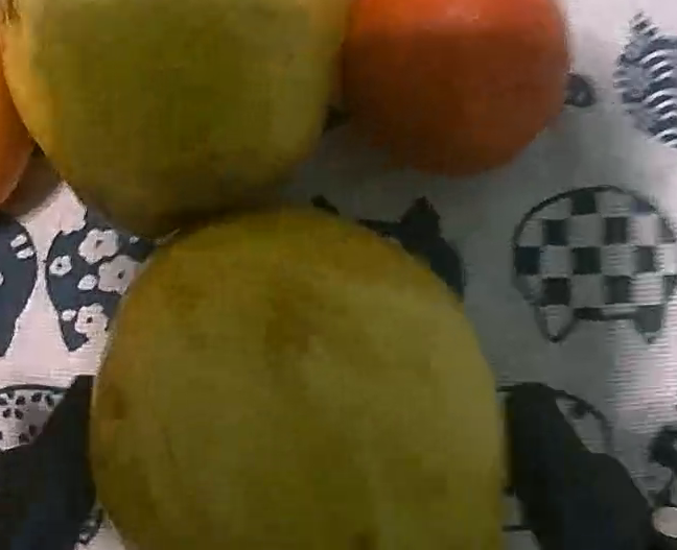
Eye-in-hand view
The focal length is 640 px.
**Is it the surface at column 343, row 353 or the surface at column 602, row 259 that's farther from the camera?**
I'd go with the surface at column 602, row 259.

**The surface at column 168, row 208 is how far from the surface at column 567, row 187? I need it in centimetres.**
About 8.5 cm apart.

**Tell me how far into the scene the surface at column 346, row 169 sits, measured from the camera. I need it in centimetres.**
13.8 cm.

